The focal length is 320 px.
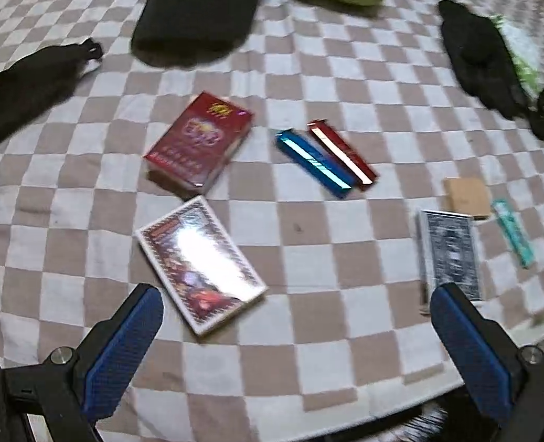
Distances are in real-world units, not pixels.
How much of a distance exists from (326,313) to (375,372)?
0.196 ft

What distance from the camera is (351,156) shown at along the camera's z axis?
280mm

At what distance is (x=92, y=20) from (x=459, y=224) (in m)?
0.506

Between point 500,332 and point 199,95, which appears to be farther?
point 199,95

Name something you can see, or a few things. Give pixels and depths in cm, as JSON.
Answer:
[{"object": "blue lighter", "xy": [313, 163], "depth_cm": 27.3}]

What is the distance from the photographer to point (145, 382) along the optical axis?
0.187 m

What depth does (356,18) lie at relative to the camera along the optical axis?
38.1 cm

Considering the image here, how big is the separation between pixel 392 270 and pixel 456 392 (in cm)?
11.5

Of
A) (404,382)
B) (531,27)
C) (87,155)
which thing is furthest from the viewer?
(531,27)

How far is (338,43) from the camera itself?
13.81 inches

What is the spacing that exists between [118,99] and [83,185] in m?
0.102

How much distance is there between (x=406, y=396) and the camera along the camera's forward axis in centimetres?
17.6

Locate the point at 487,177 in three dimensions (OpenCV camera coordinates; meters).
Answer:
(0.238, -0.044, 0.297)

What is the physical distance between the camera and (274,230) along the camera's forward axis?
0.251m

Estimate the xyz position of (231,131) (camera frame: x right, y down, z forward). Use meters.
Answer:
(-0.034, -0.074, 0.259)

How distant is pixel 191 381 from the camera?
19.5 centimetres

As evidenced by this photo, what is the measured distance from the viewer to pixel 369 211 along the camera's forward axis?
0.267 meters

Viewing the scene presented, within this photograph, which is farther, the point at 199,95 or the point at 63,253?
the point at 199,95
